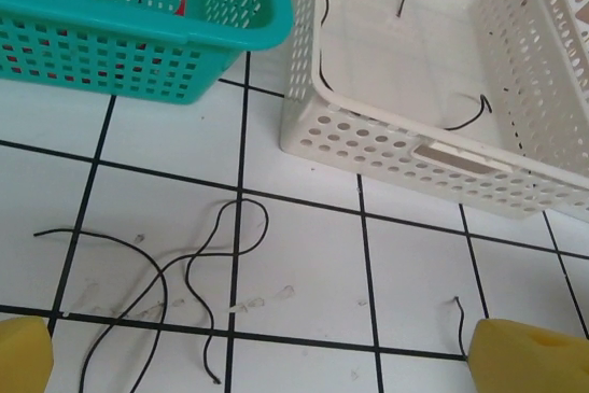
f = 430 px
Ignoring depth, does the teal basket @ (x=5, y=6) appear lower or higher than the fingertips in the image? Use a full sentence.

The teal basket @ (x=5, y=6) is higher in the image.

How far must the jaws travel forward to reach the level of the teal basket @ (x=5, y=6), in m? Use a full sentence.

In the gripper's forward direction, the gap from the tips to the teal basket measures 0.139 metres.

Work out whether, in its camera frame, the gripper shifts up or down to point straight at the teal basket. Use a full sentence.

To aim directly at the teal basket, the end effector must shift, in its own camera frame, up.

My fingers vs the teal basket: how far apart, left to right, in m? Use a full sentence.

The off-center distance of the teal basket from the gripper centerline is 0.116 metres to the left.

